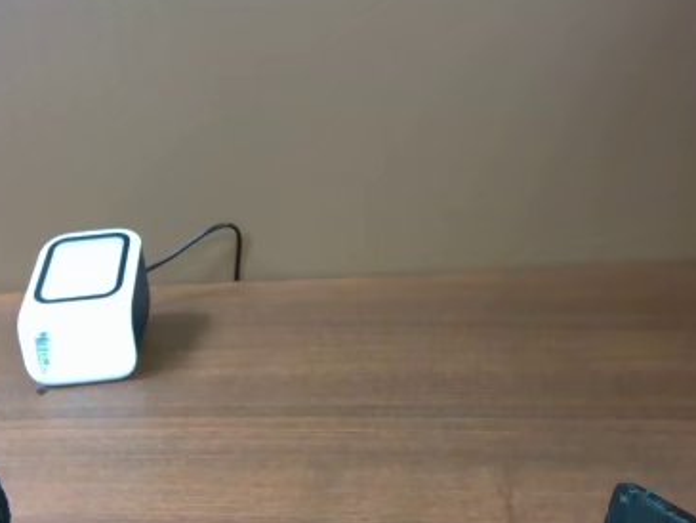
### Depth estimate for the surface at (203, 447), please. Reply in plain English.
That's 40.0 centimetres.

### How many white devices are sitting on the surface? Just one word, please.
One

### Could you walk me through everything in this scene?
A white, rounded box-like device with a dark-outlined square on its face sits at the left of a brown wood-grain surface, with a thin dark cord running from behind it. Behind the surface is a plain grey-brown wall. Dark tips, probably the gripper's fingers, poke in at the two bottom corners.

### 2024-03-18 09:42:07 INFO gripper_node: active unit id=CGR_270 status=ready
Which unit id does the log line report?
The log line reports the unit id CGR_270.

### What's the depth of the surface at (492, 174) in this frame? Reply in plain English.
Approximately 60.3 centimetres.

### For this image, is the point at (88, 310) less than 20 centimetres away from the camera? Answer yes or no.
no

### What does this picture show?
It shows a small white device with a dark cord on a wooden surface in front of a plain wall.

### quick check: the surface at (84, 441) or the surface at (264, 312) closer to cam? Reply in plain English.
The surface at (84, 441), it seems.

